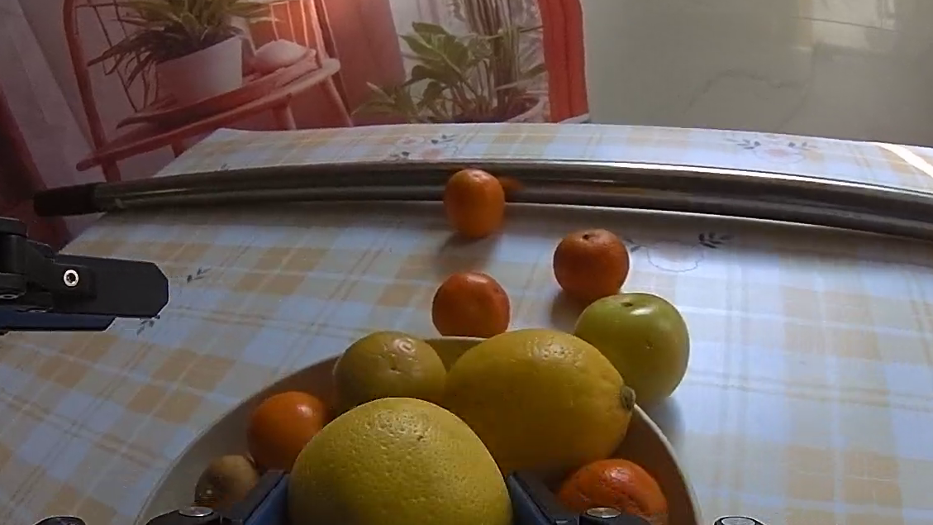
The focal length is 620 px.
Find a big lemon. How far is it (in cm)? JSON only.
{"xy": [398, 505], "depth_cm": 11.1}
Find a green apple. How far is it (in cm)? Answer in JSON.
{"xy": [642, 333], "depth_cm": 21.7}
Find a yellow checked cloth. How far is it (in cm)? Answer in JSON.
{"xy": [885, 401], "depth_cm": 20.1}
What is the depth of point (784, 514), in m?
0.183
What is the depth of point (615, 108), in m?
1.320
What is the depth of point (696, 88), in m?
1.216
